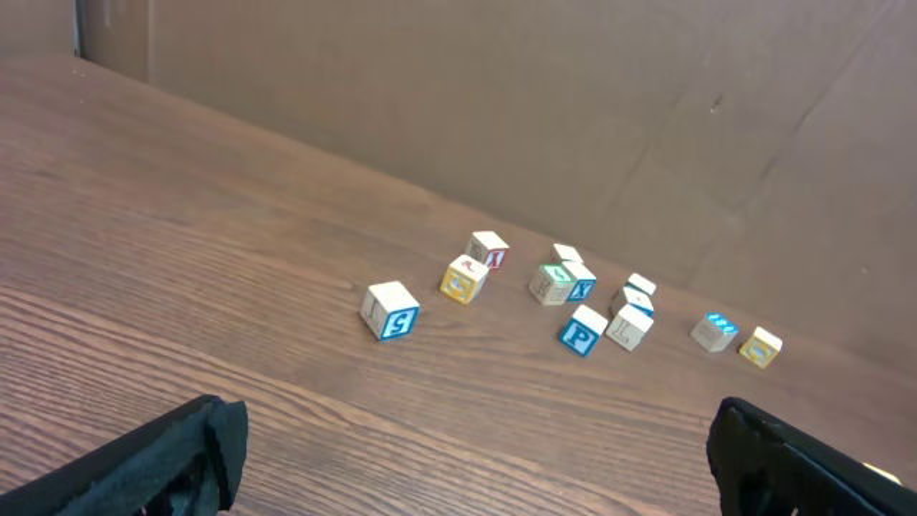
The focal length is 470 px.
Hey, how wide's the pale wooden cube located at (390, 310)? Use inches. 1.6
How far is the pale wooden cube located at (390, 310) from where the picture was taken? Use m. 0.340
